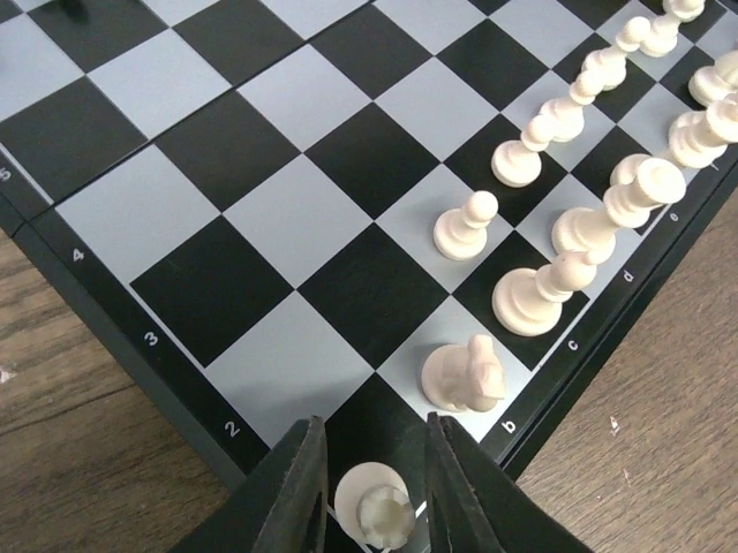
Which one is less far from the gripper tips: the board at (288, 173) or the white rook at (375, 509)?
Answer: The white rook.
